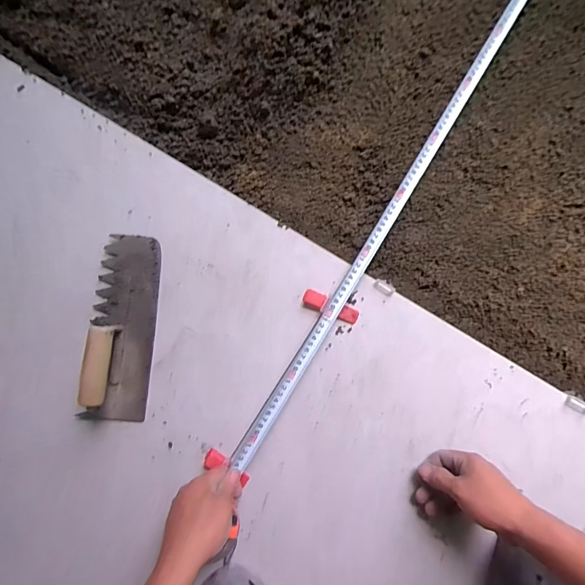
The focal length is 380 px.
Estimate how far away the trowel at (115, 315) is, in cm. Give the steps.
Edges: (131, 234), (110, 420)
Real span: about 27.0 cm
Span in the image = sqrt((131 - 110)^2 + (420 - 234)^2) = 187 px
Distance = focal length * real span / span in the image = 380 * 27.0 / 187 = 54.9 cm
